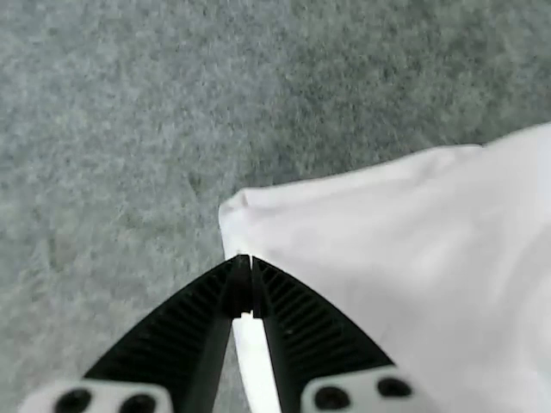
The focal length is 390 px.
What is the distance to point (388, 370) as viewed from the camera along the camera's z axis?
0.080 metres

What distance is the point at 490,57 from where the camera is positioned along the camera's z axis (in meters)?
0.166

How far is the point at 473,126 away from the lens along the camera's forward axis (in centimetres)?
17.0

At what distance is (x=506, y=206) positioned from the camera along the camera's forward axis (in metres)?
0.182

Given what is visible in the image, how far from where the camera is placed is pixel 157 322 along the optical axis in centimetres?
9.6

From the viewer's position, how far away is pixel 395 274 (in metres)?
0.187

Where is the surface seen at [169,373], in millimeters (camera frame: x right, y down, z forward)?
(-20, 35, 81)

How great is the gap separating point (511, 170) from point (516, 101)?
0.030 m

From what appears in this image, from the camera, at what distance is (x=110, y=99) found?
0.556 feet

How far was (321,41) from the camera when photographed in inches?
6.54

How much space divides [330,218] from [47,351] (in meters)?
0.146

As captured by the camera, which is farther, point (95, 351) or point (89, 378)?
point (95, 351)

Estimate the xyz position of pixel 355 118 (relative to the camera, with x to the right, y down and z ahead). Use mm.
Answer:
(39, -37, 170)

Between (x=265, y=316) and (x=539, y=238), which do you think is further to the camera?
(x=539, y=238)

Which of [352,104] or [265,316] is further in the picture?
[352,104]

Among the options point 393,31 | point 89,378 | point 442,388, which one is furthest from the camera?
point 442,388

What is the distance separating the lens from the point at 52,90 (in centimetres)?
16.9

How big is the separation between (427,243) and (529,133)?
2.51 inches

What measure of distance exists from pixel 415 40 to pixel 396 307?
0.122 m

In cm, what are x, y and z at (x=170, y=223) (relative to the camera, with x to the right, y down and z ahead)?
(-4.3, 0.9, 17.5)

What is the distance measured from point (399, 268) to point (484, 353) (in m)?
0.061

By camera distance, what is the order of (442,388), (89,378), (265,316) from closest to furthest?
(89,378) → (265,316) → (442,388)

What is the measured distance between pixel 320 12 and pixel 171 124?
7.9 centimetres
